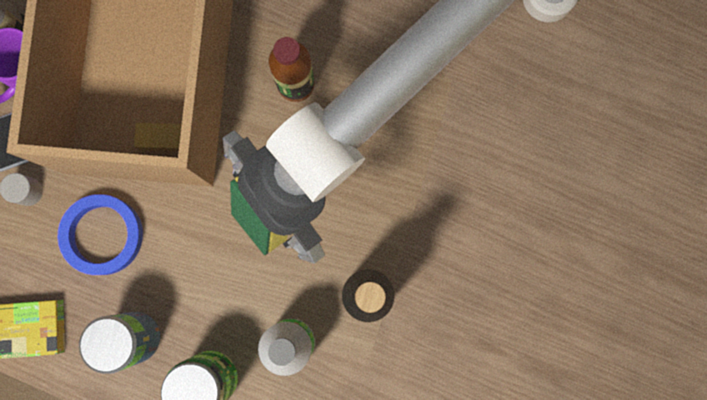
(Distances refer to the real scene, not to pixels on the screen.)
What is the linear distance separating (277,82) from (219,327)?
0.324 metres

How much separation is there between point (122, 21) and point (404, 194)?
447 millimetres

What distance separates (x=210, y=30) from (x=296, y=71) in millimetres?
114

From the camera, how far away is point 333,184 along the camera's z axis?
601 mm

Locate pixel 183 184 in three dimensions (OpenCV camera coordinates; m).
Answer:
(-0.225, -0.020, 1.034)

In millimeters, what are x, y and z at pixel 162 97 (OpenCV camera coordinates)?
(-255, -137, 1043)

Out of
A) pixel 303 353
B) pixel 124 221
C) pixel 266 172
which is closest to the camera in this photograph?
pixel 266 172

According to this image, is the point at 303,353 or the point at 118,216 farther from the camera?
the point at 118,216

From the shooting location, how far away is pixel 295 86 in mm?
963

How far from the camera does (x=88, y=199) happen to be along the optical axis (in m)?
1.007

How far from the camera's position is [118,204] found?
3.304 feet

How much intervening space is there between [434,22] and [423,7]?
0.491m

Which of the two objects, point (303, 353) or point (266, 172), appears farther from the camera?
point (303, 353)

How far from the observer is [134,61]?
1.048 metres

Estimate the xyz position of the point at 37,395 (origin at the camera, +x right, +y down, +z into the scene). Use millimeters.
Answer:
(-690, 428, 1710)

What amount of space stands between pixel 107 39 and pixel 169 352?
42.5 cm

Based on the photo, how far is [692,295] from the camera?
102.2cm

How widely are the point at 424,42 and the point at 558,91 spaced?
1.686ft

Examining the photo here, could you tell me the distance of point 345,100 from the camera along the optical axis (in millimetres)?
591

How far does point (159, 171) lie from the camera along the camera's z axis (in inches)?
36.03

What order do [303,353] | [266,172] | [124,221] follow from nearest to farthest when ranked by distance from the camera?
[266,172], [303,353], [124,221]

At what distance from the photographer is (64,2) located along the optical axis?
0.965 metres

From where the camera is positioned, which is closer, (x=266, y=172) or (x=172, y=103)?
(x=266, y=172)
